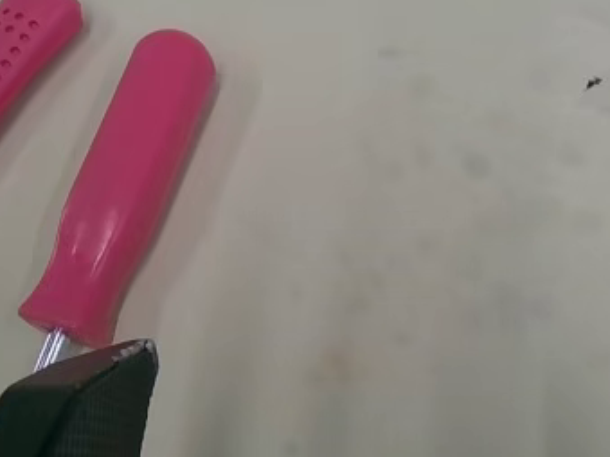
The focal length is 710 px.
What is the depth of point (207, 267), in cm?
17.8
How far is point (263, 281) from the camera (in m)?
0.176
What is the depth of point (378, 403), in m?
0.162
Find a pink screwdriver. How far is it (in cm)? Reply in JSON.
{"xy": [134, 164], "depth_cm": 17.2}
